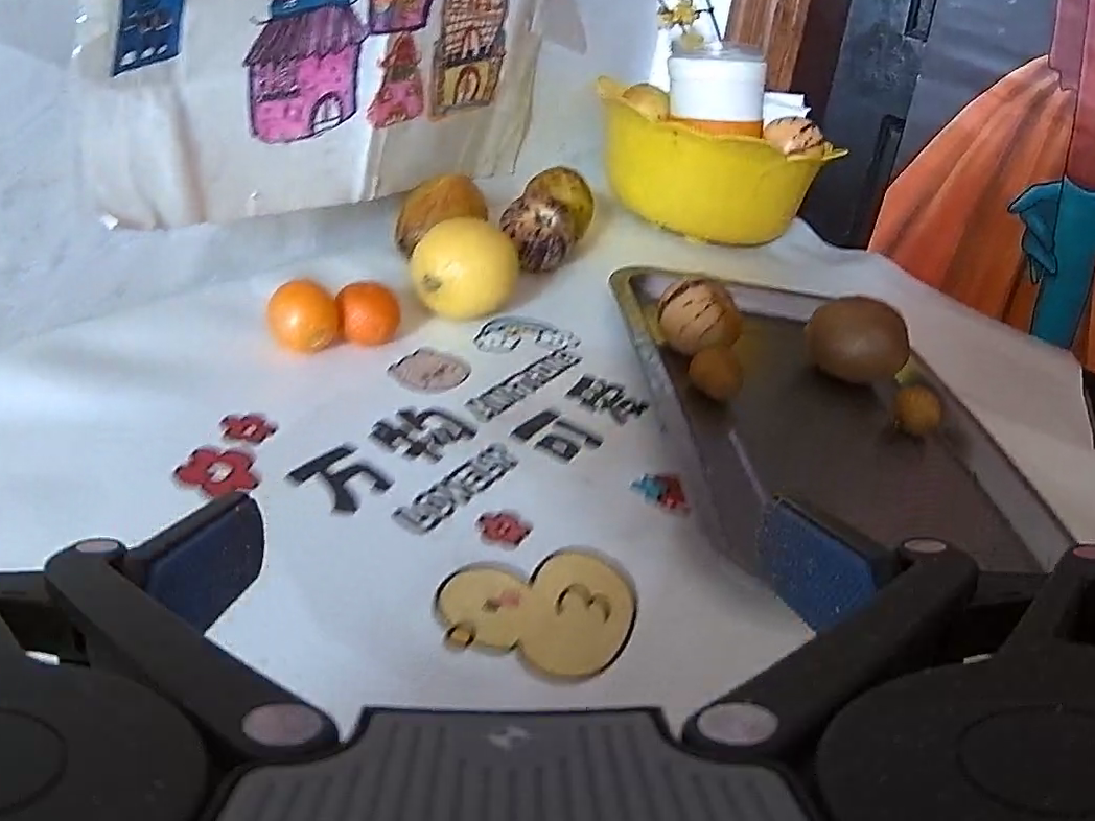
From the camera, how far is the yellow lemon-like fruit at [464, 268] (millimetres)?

395

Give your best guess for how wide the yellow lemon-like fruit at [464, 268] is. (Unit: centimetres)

5.7

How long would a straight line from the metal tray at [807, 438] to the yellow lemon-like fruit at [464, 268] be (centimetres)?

19.6

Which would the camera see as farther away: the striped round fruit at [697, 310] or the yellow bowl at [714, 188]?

yellow bowl

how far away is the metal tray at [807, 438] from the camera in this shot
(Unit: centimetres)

37.2

